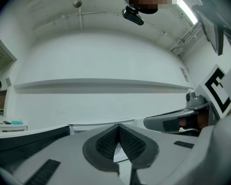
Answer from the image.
Query: How far from the camera would you say pixel (103,52) is? I need it in mm. Digits only.
Result: 892
Query: In this picture, how far from the camera is the white wall at (100,58)? I need it in mm. Digits only.
Result: 839
Query: How much distance separates the camera from pixel (77,98)? I need it in mm. Digits only.
Result: 761
